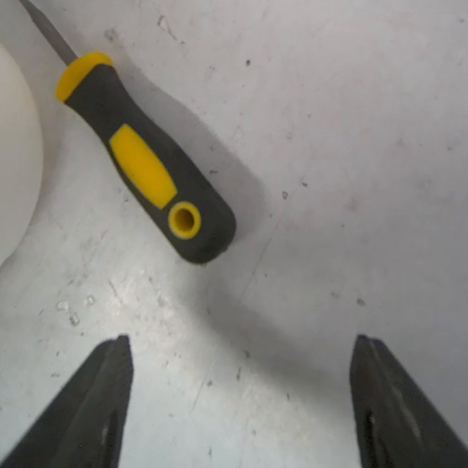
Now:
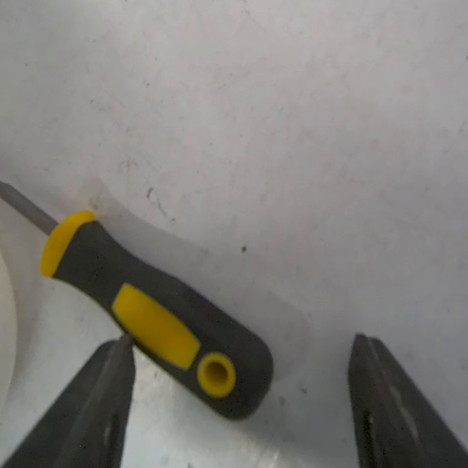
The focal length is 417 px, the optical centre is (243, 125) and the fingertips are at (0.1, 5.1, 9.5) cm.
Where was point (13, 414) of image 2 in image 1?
[40, 232]
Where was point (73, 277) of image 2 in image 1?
[81, 106]
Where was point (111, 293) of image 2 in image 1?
[111, 129]
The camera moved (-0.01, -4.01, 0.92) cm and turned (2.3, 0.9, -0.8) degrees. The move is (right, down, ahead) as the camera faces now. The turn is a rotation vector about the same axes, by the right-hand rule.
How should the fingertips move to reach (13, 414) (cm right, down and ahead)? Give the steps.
In image 1: (40, 232)
Lens distortion: small
With the camera's turn undone = (40, 232) rotated by (-2.3, -0.9, 0.8) degrees = (28, 248)
Shift in y = 248 - 414 = -166 px
Pixels from centre = 248 - 125 = 123 px
Depth = (focal length * move down - pixels from centre * move ahead) / shift = (417 * (-4.01) - 123 * 0.92) / (-166) = (-1672.17 - 113.16) / (-166) = -1785.33 / (-166) = 10.8 cm
Right of the camera ≈ -6.0 cm
Down from the camera ≈ 7.0 cm
Offset = (right, down, depth) - fingertips = (-6.0, 7.0, 10.8) - (0.1, 5.1, 9.5) = (-6.1, 1.9, 1.3) cm
Between the fingers? no
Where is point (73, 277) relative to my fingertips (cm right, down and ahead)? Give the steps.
In image 1: (81, 106)
Lens distortion: small
With the camera's turn undone = (81, 106) rotated by (-2.3, -0.9, 0.8) degrees = (74, 120)
Shift in y = 120 - 277 = -157 px
Pixels from centre = 120 - 125 = -5 px
Depth = (focal length * move down - pixels from centre * move ahead) / shift = (417 * (-4.01) - (-5) * 0.92) / (-157) = (-1672.17 - (-4.6)) / (-157) = -1667.57 / (-157) = 10.6 cm
Right of the camera ≈ -4.3 cm
Down from the camera ≈ 3.6 cm
Offset = (right, down, depth) - fingertips = (-4.3, 3.6, 10.6) - (0.1, 5.1, 9.5) = (-4.4, -1.5, 1.1) cm
Between the fingers? no
